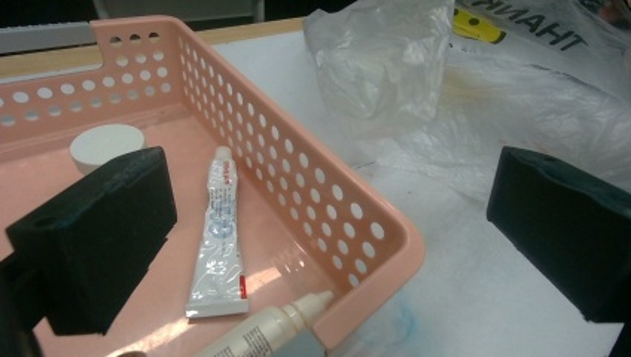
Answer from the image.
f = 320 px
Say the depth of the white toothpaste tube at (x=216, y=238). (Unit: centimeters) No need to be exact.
21 cm
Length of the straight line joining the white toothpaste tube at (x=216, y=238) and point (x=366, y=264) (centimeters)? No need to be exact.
10 cm
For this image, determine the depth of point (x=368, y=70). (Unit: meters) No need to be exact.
0.24 m
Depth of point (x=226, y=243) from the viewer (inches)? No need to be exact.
8 in
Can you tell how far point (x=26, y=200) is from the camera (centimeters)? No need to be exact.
22 cm
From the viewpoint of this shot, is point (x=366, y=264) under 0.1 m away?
No
